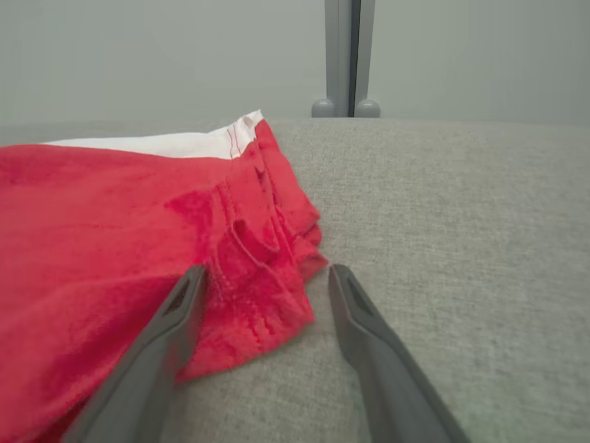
Prompt: What's the z-distance of the spot at pixel (257, 389) from the camera in centimetres? Digits only.
Response: 8.2

Prompt: What's the z-distance of the spot at pixel (500, 163) from the camera in centimetres? Digits only.
Response: 16.1

Prompt: Can you tell how far the spot at pixel (237, 96) is from the camera in centimetres? Digits only.
Response: 56.2

